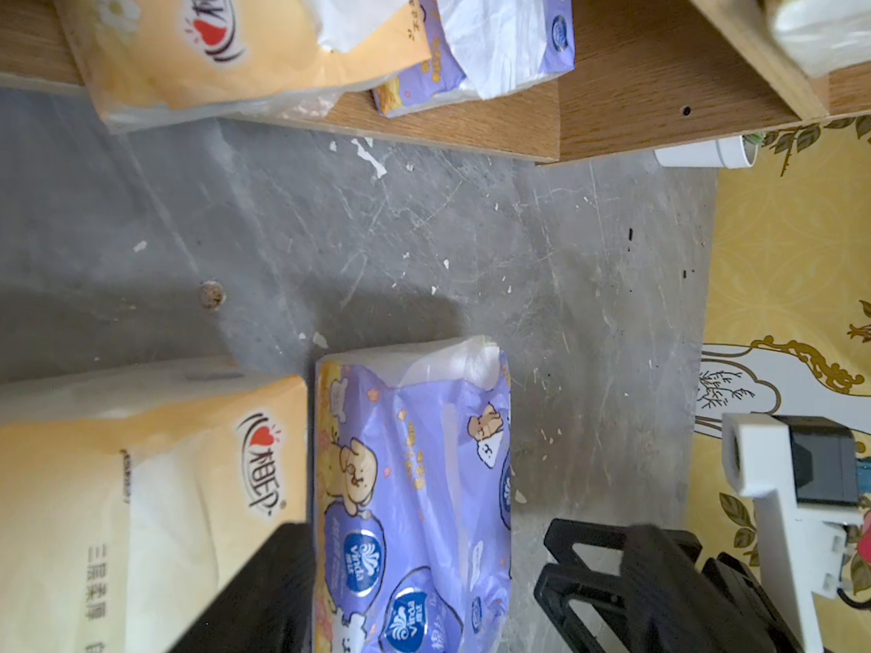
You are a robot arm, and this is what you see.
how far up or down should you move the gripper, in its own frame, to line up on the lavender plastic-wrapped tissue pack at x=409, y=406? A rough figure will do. Down 5 centimeters.
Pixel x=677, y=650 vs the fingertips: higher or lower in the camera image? Lower.
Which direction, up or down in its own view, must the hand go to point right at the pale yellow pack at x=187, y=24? Up.
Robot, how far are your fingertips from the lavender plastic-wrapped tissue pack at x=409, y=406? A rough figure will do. 11 centimeters.
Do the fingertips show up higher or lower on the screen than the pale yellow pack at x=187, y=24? Lower.
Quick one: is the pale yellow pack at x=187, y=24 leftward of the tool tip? Yes.
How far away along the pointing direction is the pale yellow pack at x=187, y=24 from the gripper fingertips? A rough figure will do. 7 centimeters.
